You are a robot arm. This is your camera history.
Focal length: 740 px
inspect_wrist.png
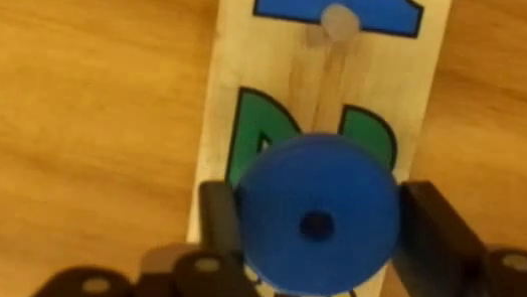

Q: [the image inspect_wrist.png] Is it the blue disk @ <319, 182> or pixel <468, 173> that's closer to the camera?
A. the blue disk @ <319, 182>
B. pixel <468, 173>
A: A
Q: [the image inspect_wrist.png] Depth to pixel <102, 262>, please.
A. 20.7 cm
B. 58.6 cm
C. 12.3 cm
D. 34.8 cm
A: A
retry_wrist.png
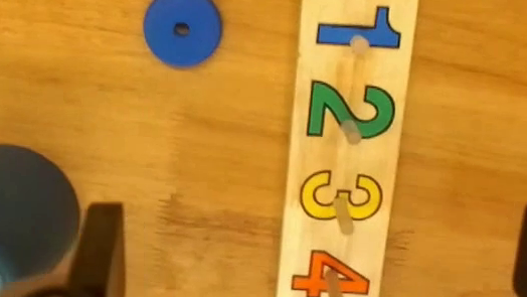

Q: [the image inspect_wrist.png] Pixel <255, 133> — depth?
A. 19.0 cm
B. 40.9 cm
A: A
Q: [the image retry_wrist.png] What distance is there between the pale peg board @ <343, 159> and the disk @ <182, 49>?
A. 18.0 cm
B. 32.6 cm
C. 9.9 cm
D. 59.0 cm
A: C
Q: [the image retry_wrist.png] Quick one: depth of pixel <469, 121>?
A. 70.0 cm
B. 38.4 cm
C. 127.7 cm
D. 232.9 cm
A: B
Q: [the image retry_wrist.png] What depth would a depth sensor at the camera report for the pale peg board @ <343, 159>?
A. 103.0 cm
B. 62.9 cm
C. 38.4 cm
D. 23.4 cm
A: C
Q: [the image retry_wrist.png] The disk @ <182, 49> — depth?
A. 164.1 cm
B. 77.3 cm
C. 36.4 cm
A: C
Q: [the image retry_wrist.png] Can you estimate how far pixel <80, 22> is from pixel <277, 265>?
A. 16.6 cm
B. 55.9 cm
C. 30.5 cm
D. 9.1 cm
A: A
